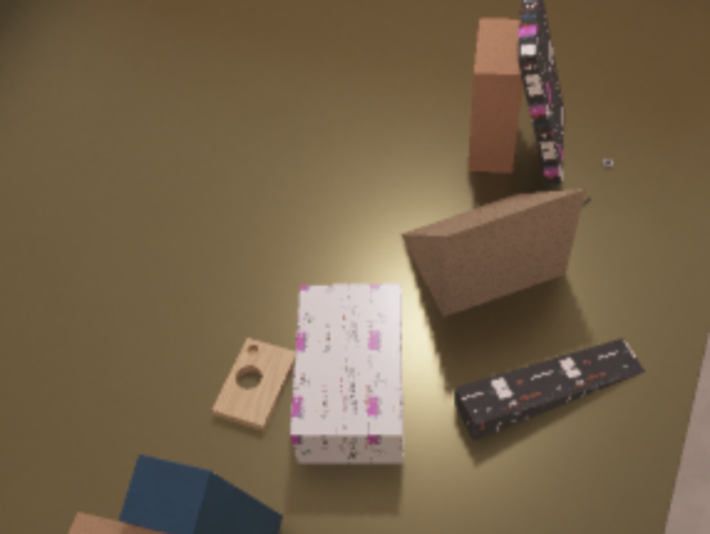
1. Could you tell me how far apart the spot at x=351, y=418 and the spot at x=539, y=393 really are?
Approx. 177 mm.
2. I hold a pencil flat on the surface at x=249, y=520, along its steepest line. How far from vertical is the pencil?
Approx. 0 deg.
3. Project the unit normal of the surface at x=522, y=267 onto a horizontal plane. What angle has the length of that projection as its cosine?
Approx. 0 deg.
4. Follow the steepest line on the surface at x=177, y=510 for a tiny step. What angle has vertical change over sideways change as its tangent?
Approx. 14 deg.
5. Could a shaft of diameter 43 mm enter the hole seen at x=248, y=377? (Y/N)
N.
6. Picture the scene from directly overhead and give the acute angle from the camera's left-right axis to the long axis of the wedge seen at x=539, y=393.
Approx. 22 deg.
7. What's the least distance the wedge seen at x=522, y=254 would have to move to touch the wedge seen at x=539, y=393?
Approx. 89 mm.
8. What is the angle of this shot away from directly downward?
Approx. 37 deg.
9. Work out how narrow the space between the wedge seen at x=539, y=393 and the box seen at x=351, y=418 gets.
Approx. 48 mm.
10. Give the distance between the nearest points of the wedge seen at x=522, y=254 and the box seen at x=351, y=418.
Approx. 38 mm.
